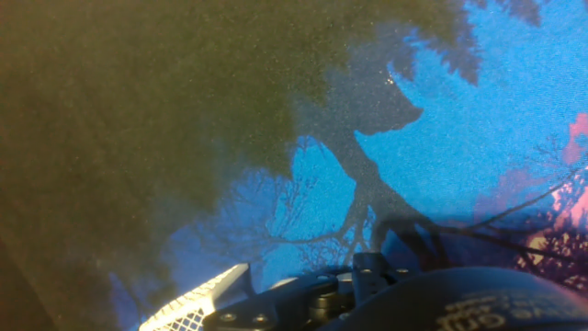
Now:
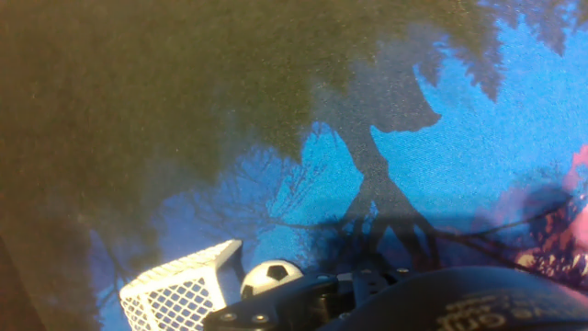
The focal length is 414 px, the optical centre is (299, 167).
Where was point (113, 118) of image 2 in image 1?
[113, 164]
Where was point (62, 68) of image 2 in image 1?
[63, 126]
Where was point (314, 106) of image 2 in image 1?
[296, 121]
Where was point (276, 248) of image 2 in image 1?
[282, 266]
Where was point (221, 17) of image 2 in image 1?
[196, 52]
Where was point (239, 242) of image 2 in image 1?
[245, 265]
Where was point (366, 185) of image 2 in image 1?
[359, 190]
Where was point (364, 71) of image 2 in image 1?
[338, 78]
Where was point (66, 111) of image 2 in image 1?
[72, 165]
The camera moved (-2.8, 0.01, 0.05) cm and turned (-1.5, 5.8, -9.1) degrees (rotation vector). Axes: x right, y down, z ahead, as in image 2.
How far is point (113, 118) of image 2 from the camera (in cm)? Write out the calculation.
Match in image 1: (113, 164)
Lens distortion: small
Corrected for the turn = (113, 164) rotated by (1.5, -5.8, 9.1) degrees = (64, 118)
Shift in x = 64 − 113 = -49 px
Pixels from centre = 64 − 299 = -235 px
Depth = (focal length × move right − pixels from centre × move ahead) / shift = (414 × (-2.8) − (-235) × 0.05) / (-49) = (-1159.2 − (-11.75)) / (-49) = -1147.45 / (-49) = 23.4 cm
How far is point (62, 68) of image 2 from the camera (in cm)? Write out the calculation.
Match in image 1: (63, 126)
Lens distortion: small
Corrected for the turn = (63, 126) rotated by (1.5, -5.8, 9.1) degrees = (14, 69)
Shift in x = 14 − 62 = -48 px
Pixels from centre = 14 − 299 = -285 px
Depth = (focal length × move right − pixels from centre × move ahead) / shift = (414 × (-2.8) − (-285) × 0.05) / (-48) = (-1159.2 − (-14.25)) / (-48) = -1144.95 / (-48) = 23.9 cm
